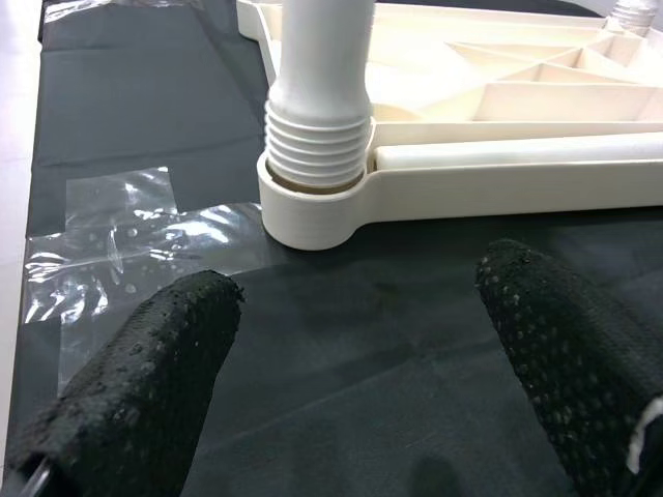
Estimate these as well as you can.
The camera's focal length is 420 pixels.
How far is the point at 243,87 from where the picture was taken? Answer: approx. 307 mm
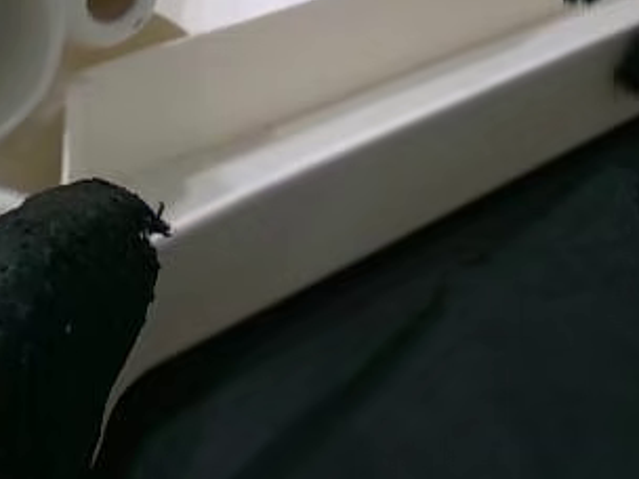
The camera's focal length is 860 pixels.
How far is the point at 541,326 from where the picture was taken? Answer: approx. 185 mm
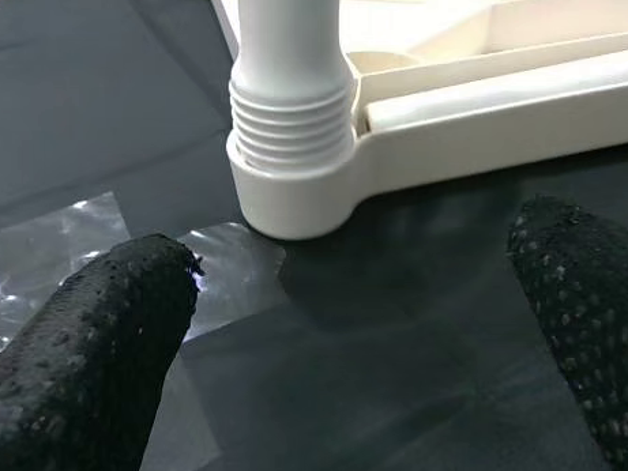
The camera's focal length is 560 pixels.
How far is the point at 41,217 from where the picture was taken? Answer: approx. 228 mm
